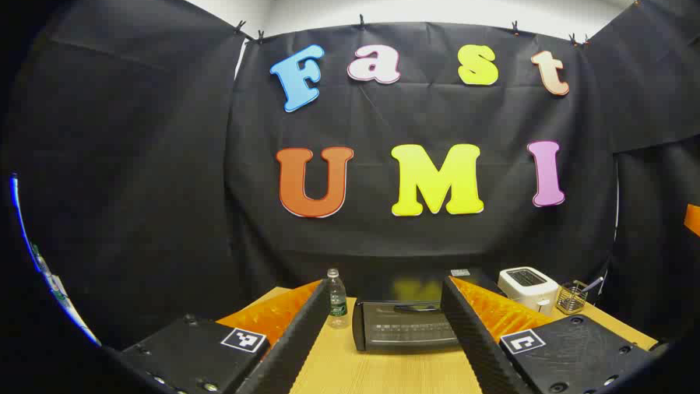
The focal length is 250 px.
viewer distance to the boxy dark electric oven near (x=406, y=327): 442 mm.
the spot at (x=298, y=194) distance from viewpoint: 924 mm.
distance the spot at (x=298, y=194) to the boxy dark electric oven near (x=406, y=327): 650 mm.
